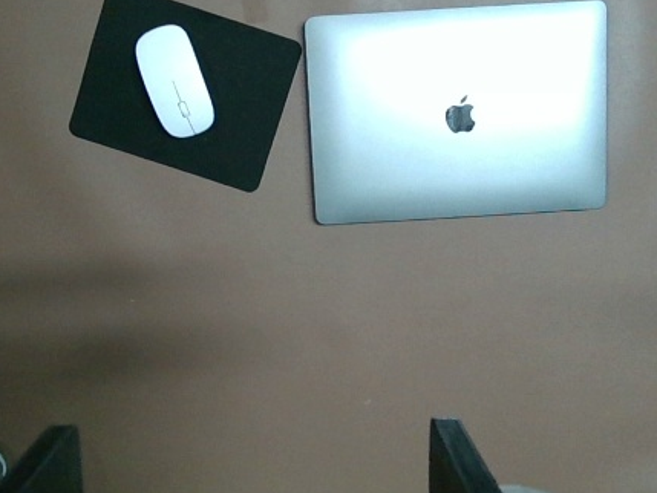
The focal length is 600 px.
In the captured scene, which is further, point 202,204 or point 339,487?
point 339,487

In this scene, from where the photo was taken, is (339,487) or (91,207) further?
(339,487)

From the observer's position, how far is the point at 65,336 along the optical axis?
0.634 meters

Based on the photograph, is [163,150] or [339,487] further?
[339,487]

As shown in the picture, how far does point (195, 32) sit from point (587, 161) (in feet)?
1.378

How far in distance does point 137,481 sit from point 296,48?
50.6 centimetres

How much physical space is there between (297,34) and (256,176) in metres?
0.150

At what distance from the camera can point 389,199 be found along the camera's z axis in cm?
61.7

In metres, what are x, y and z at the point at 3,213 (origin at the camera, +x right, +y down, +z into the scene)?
(-0.344, -0.035, 0.606)

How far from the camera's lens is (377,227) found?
625 millimetres

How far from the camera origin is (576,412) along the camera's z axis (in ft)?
2.212

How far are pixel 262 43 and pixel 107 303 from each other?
0.319 metres

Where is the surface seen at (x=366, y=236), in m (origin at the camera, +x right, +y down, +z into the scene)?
(0.039, -0.011, 0.627)

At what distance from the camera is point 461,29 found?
586 mm

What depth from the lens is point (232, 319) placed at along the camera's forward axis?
2.095ft

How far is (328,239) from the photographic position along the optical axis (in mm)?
626

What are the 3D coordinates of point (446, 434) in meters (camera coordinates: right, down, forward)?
(0.027, 0.044, 0.143)

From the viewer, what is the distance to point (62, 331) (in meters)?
0.633

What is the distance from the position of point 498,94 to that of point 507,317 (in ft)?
0.773

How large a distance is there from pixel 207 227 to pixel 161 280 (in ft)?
0.252

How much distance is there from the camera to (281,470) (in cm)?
67.4
